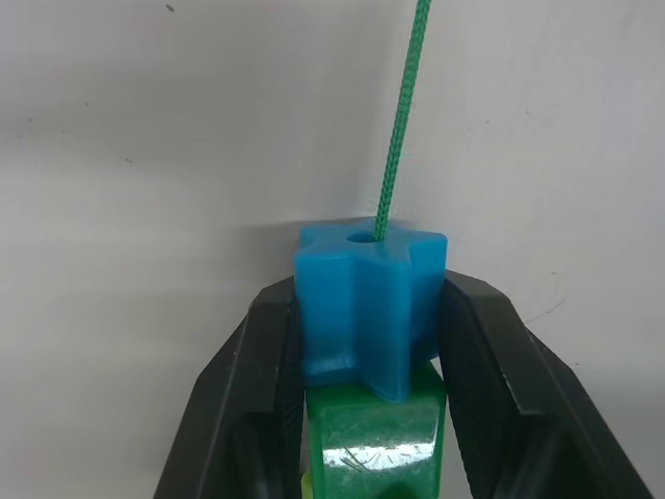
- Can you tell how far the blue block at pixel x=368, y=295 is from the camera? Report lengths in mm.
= 77
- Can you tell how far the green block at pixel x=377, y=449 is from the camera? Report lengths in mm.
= 84
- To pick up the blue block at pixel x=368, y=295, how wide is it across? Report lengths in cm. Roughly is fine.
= 3
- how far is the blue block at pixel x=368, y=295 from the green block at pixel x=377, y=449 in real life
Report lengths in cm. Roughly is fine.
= 3
